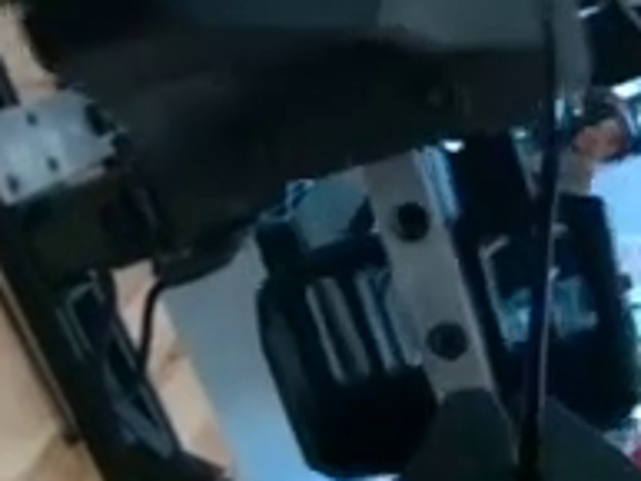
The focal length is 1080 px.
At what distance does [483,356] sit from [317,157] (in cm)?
4.6

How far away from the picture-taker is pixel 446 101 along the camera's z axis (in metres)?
0.130

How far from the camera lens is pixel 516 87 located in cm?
13.1

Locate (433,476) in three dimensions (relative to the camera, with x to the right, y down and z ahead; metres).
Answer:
(0.009, 0.018, 0.082)

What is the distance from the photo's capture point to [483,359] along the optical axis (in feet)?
0.536

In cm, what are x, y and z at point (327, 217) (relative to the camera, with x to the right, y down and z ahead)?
(0.2, -0.4, 17.4)

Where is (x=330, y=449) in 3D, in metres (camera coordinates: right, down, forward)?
(0.002, 0.035, 0.180)

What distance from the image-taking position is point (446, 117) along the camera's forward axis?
0.132 m

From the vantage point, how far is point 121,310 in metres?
0.700

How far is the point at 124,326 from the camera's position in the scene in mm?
696

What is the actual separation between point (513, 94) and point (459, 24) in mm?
15

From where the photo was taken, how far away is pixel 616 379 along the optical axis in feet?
0.534

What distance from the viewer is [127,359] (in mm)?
678

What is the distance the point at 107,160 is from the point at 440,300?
601 millimetres

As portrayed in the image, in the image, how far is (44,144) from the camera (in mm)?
676
